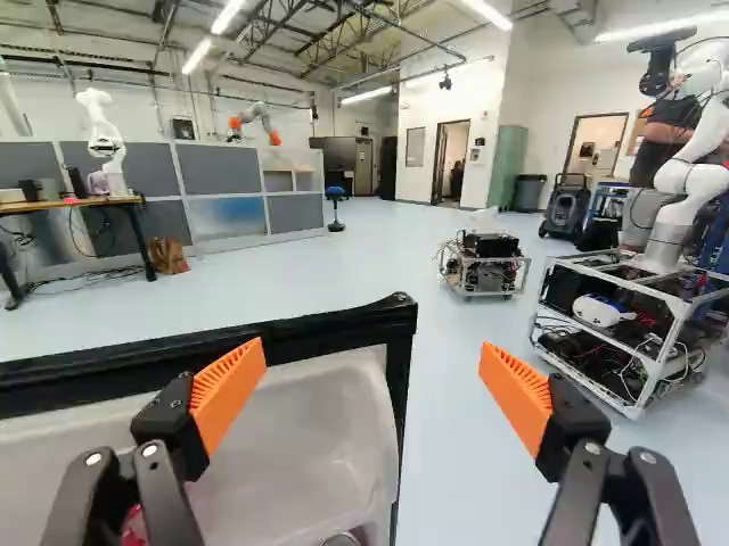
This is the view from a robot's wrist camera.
whats closer to the camera the spot at (189, 133) or the spot at (472, 482) -> spot at (472, 482)
Which one is closer to the lens, the spot at (582, 199) or the spot at (145, 98), in this image? -> spot at (582, 199)
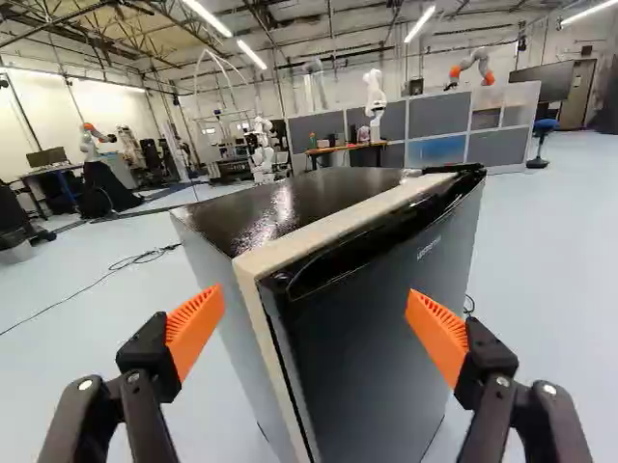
whats closer to the camera the spot at (158, 337) or the spot at (432, 27) -> spot at (158, 337)
Which one is closer to the lens, the spot at (123, 203) or the spot at (347, 37), in this image? -> spot at (123, 203)
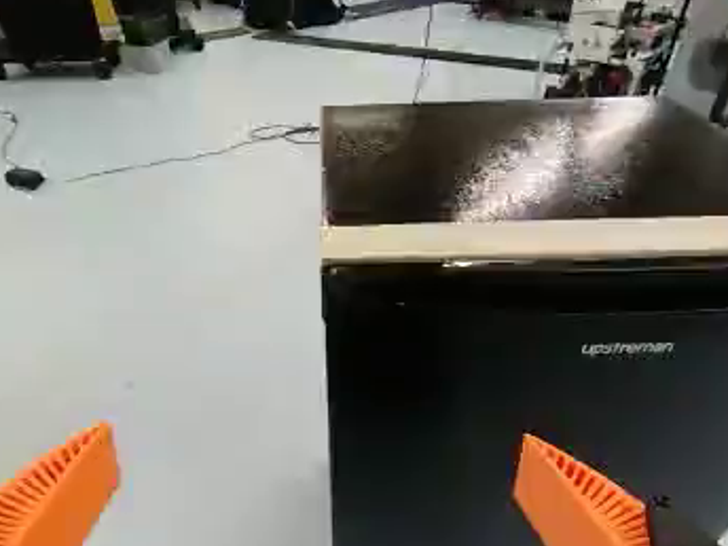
whats closer to the camera the spot at (144, 77) or the spot at (1, 102) -> spot at (1, 102)
Which one is closer to the lens, the spot at (142, 475) or the spot at (297, 73), in this image? -> spot at (142, 475)
